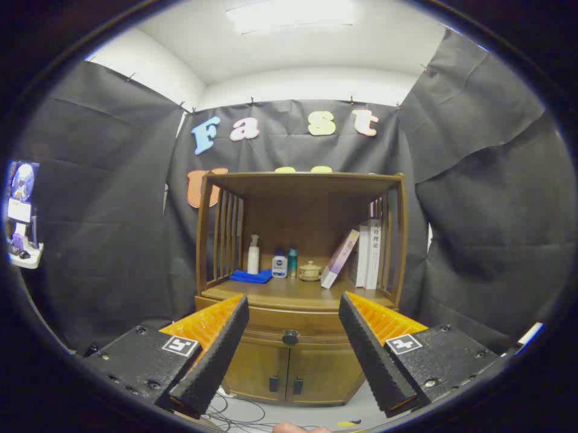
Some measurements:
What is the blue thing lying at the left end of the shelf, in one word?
Cloth
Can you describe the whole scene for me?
A wooden cabinet with an open shelf stands against black sheets hung around a room with white walls. The shelf holds a blue cloth, some bottles, a small pot-like item and a few upright books or boxes, and colourful letters hang above. Two black gripper fingers with orange parts reach in from the bottom of the picture.
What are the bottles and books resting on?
A wooden cabinet shelf
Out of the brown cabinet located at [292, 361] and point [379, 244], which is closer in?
The brown cabinet located at [292, 361].
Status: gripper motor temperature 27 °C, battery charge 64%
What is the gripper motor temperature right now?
The gripper motor temperature is 27 °C.
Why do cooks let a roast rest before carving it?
So it keeps its juices
